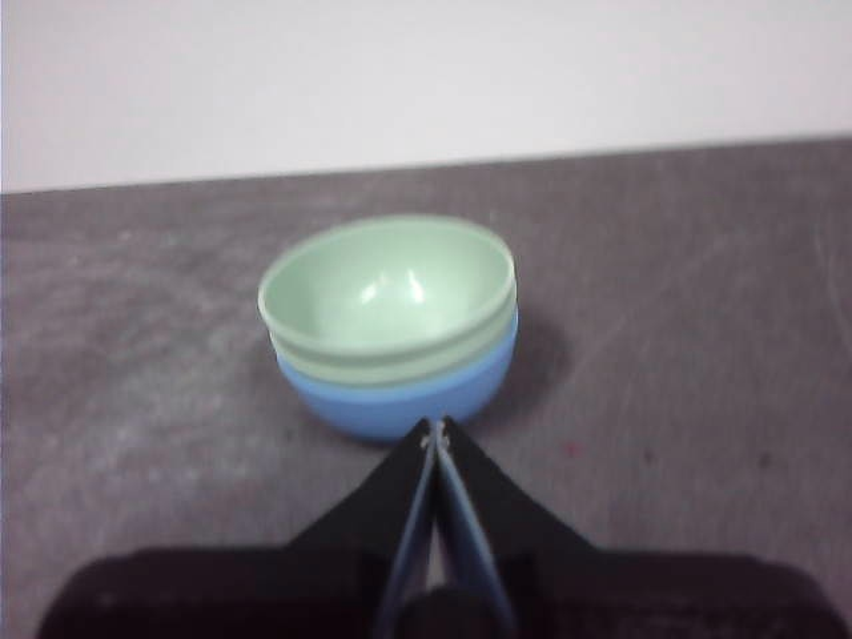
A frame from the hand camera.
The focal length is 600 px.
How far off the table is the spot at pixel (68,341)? 0.0 cm.
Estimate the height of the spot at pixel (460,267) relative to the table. 6.2 cm.
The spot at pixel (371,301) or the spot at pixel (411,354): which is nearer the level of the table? The spot at pixel (371,301).
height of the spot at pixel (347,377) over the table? 6.3 cm.
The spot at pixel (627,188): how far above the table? 0.0 cm.
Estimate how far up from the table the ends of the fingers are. 13.4 cm.
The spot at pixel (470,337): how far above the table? 7.0 cm.
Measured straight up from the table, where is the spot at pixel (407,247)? 7.0 cm.
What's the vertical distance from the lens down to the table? 22.5 cm.
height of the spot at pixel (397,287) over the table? 4.5 cm.
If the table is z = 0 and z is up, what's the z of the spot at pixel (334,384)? 5.9 cm.
